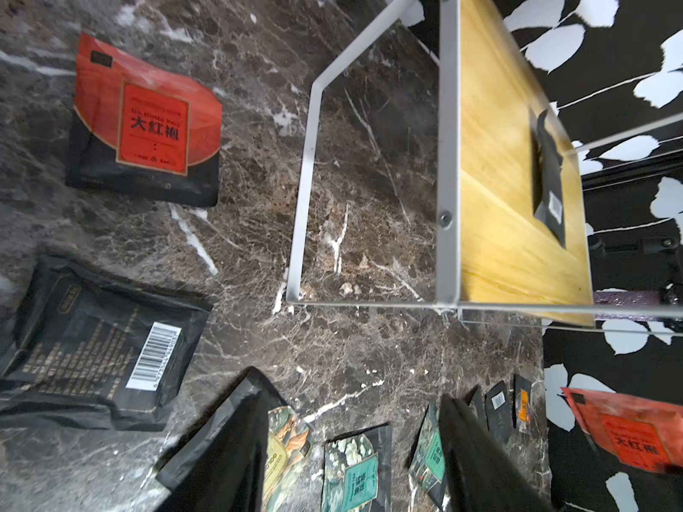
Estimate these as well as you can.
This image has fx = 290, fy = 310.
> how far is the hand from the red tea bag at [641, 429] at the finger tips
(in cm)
24.2
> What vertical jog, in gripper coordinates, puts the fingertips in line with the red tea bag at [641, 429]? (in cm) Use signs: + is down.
11.6
